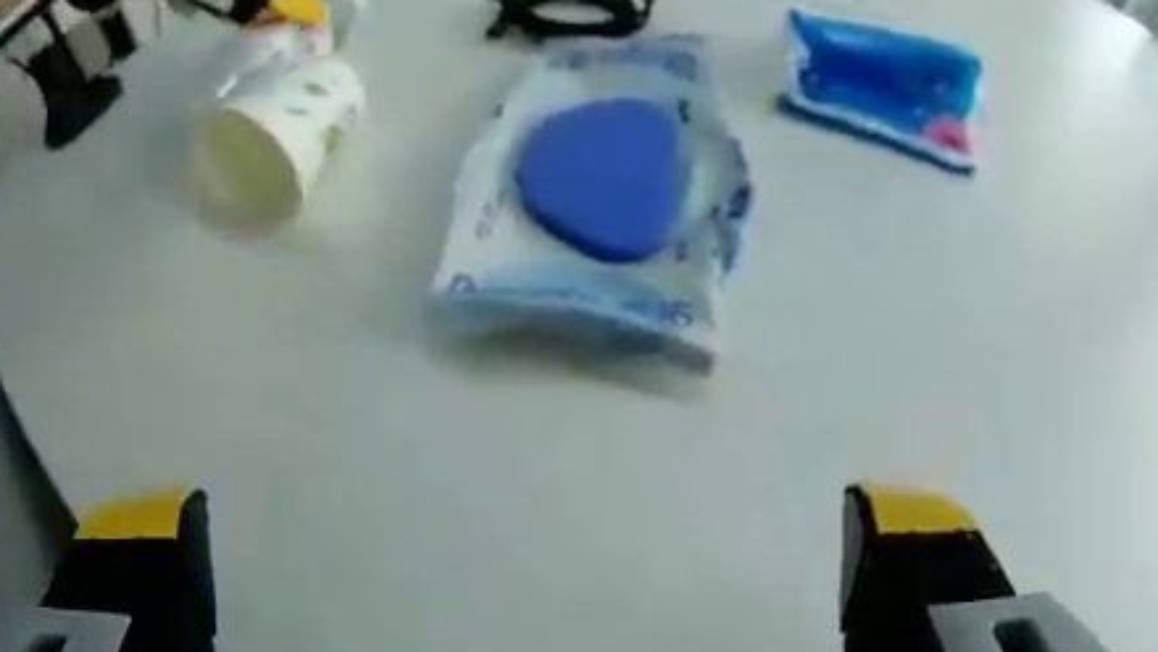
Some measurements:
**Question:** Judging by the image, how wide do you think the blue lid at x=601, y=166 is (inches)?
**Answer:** 3.0 inches

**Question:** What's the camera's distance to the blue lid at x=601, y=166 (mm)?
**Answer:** 249 millimeters

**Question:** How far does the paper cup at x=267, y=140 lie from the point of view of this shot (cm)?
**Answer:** 22.6 centimeters

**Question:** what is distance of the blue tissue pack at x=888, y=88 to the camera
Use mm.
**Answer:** 270 millimeters

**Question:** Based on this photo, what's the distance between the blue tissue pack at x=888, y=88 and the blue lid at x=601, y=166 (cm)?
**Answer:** 19.3 centimeters

